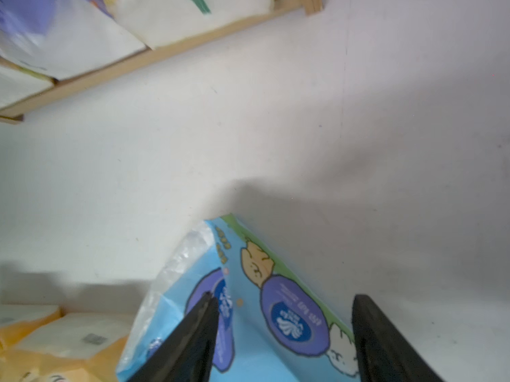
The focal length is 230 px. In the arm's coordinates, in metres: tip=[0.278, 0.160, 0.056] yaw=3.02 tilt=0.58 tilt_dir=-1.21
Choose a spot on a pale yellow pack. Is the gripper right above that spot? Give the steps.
Pale yellow pack: at (72, 351)
Going straight down, the gripper lands at: (305, 265)
Offset right in the image ≈ -0.146 m
Offset up in the image ≈ -0.054 m
Image right, in the arm's axes = (cos(yaw), sin(yaw)) = (cos(3.02), sin(3.02)) = (-0.993, 0.121)
Image up, in the arm's axes = (-sin(yaw), cos(yaw)) = (-0.121, -0.993)
Move = offset right × image right + offset up × image up = -0.146 × (-0.993, 0.121) + (-0.054) × (-0.121, -0.993) = (0.152, 0.036) m
Target = tip + move = (0.278, 0.160) + (0.152, 0.036) = (0.430, 0.196) m
Distance to move = √(0.152² + 0.036²) = 0.156 m
Lined up (within 0.02 m)? 0.156 ≥ 0.02, so no
